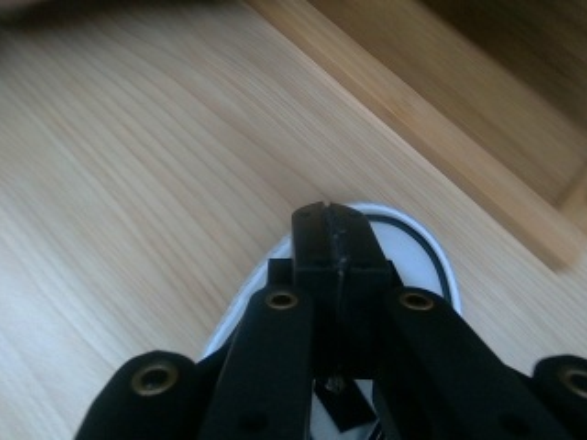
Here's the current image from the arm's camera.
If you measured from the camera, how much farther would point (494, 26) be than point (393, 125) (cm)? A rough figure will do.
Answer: 3cm.
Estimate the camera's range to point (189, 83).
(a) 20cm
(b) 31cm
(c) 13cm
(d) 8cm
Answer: a
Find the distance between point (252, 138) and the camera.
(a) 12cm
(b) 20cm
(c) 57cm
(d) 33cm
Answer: b
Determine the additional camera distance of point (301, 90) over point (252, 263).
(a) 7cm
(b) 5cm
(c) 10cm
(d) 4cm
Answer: d
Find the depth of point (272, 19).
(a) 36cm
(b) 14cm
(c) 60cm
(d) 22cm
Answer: d
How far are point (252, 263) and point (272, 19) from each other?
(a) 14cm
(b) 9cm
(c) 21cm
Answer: a
